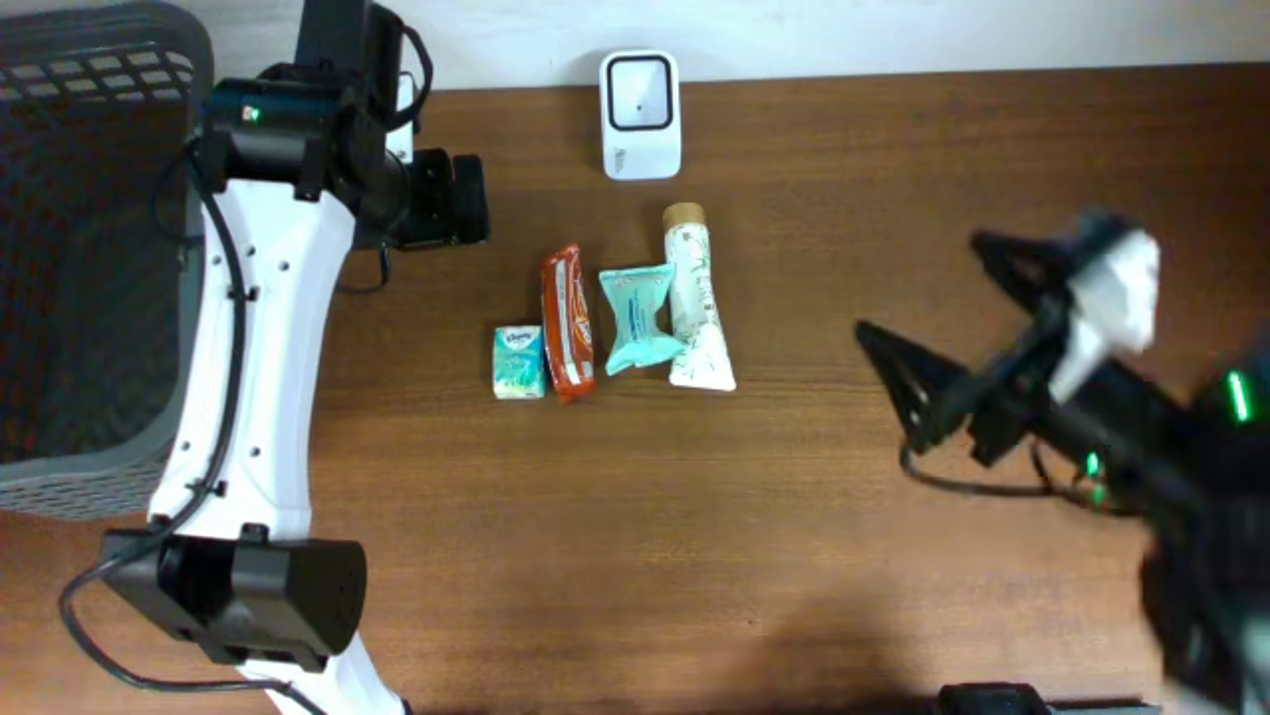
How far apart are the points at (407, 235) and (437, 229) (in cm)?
2.1
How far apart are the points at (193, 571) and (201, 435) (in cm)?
9.3
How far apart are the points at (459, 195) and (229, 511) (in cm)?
31.0
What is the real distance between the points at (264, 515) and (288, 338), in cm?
8.6
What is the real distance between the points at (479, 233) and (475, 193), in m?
0.030
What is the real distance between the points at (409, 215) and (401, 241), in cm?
2.3
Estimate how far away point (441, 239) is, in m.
0.648
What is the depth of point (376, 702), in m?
0.641
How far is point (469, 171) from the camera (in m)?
0.671
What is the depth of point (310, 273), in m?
0.462
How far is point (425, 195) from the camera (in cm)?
64.4
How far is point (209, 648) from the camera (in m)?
0.495
